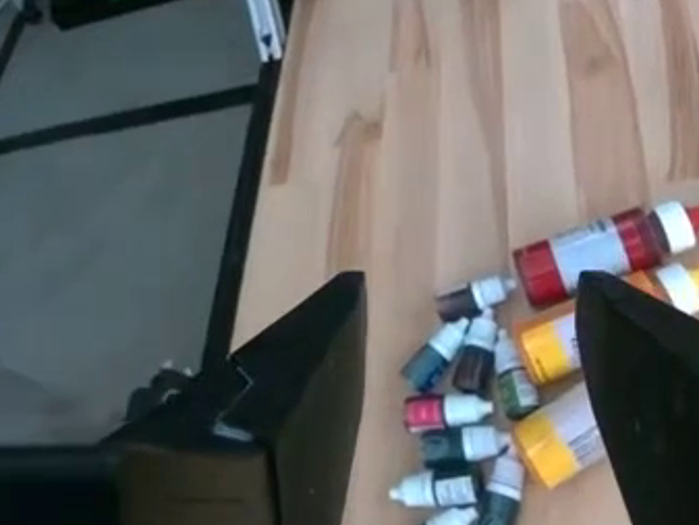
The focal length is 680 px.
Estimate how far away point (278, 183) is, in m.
0.501
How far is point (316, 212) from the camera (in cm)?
47.6
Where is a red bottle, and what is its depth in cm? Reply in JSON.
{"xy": [621, 245], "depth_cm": 35.9}
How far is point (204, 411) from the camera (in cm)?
6.3
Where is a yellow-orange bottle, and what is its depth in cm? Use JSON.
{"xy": [677, 283], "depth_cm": 34.3}
